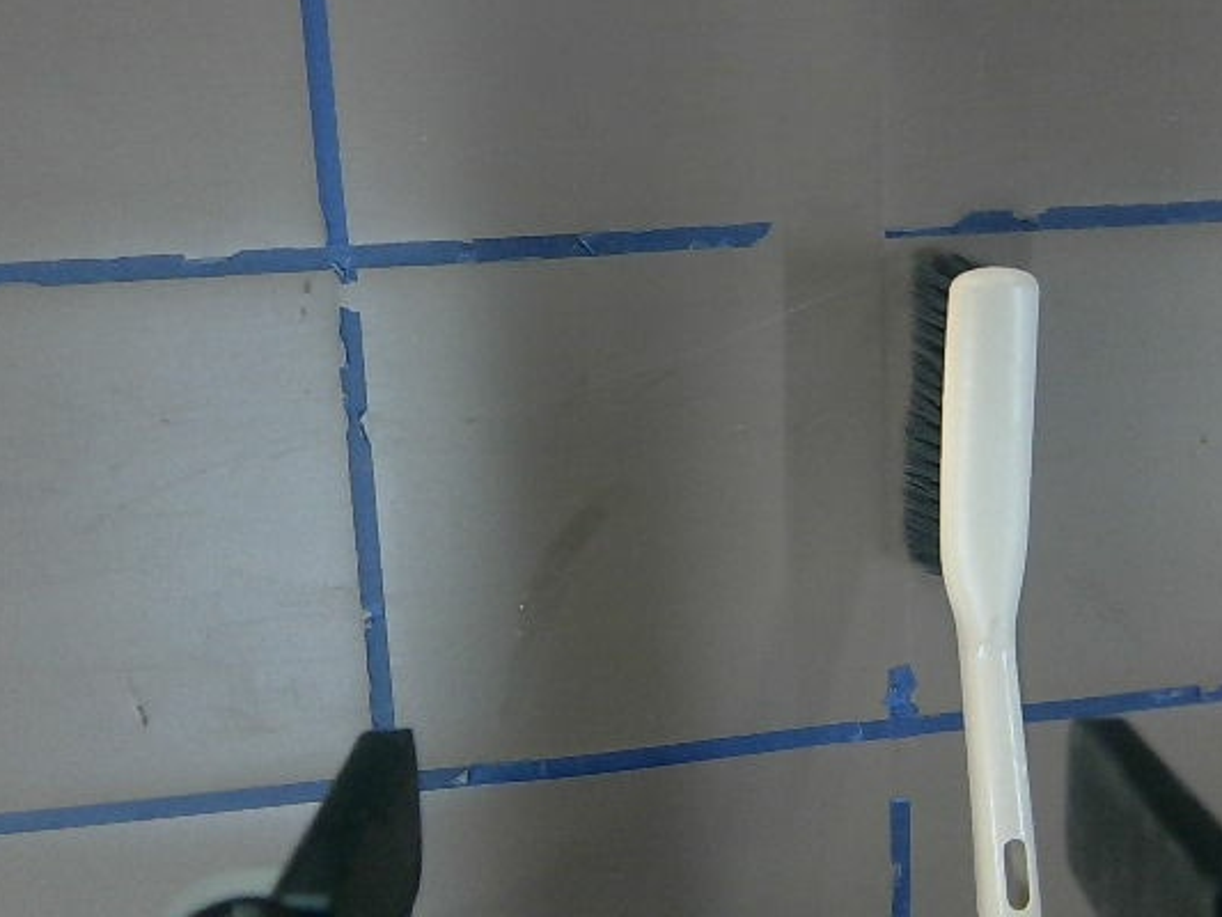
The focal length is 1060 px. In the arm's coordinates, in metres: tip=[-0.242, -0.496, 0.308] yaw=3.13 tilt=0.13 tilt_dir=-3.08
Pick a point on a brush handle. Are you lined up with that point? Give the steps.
Brush handle: pixel (996, 299)
Spot straight below the gripper: (594, 429)
Error right in the picture ≈ 0.162 m
Error up in the picture ≈ 0.055 m
Picture right, in the arm's axes = (cos(yaw), sin(yaw)) = (cos(3.13), sin(3.13)) = (-1.000, 0.012)
Picture up, in the arm's axes = (-sin(yaw), cos(yaw)) = (-0.012, -1.000)
Move = error right × picture right + error up × picture up = 0.162 × (-1.000, 0.012) + 0.055 × (-0.012, -1.000) = (-0.163, -0.053) m
New position = tip + move = (-0.242, -0.496) + (-0.163, -0.053) = (-0.405, -0.549) m
Length of the move = √((-0.163)² + (-0.053)²) = 0.171 m
Lined up (within 0.02 m)? 0.171 ≥ 0.02, so no
